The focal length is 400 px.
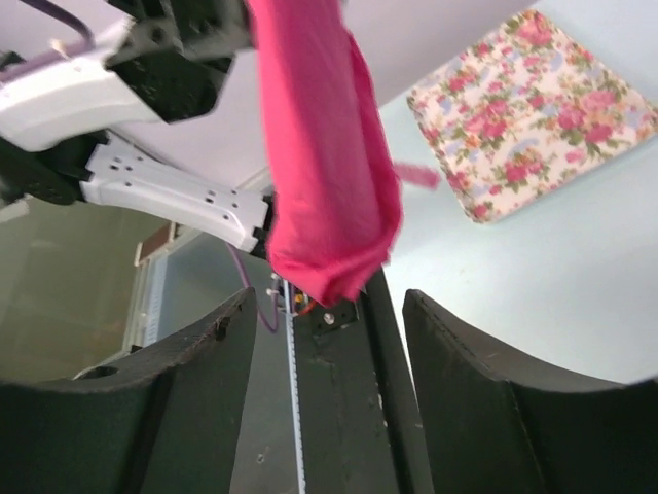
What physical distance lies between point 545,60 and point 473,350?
22.51 inches

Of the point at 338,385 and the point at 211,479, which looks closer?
the point at 211,479

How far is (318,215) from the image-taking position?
0.089m

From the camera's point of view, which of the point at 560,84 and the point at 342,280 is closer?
the point at 342,280

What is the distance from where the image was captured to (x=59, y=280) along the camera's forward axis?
1147mm

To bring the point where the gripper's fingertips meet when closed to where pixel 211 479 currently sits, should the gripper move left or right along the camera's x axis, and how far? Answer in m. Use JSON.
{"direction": "left", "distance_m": 0.028}

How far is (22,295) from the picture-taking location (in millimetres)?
1081

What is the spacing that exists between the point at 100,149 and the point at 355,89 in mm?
430

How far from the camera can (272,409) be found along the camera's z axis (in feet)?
1.783

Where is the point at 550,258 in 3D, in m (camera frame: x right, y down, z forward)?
(0.226, 0.009, 0.415)

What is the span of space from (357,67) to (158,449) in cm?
8.7

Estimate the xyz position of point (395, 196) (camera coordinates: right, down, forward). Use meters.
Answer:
(0.015, -0.013, 0.101)

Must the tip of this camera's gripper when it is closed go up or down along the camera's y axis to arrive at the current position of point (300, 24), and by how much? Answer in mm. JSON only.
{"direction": "up", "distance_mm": 56}

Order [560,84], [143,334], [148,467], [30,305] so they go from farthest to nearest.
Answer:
[30,305] > [143,334] > [560,84] > [148,467]

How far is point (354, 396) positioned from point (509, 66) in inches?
19.34

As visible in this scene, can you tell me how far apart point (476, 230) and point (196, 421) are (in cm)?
44.8

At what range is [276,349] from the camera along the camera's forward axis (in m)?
0.589

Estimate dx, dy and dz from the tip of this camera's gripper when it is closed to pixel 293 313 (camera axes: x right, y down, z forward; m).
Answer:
(-0.058, 0.078, 0.448)

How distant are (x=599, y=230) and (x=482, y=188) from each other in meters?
0.140

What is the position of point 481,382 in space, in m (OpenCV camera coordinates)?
(0.027, 0.024, 0.074)

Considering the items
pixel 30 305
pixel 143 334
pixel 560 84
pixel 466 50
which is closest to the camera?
pixel 560 84

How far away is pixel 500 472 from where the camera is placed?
70 mm

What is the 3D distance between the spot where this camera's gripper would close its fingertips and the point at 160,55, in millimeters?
194

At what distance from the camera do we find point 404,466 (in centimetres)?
41.3

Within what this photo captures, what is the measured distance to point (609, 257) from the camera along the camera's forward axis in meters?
0.383

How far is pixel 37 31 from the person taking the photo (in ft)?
1.978

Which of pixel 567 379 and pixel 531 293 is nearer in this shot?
pixel 567 379
